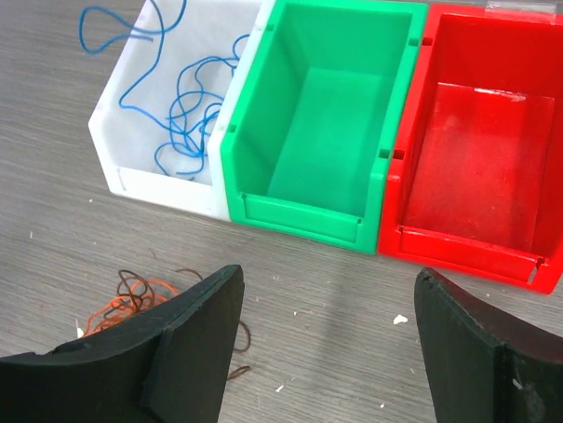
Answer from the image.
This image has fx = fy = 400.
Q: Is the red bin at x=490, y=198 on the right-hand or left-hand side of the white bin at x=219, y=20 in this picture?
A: right
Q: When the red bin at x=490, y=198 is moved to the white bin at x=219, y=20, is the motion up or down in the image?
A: up
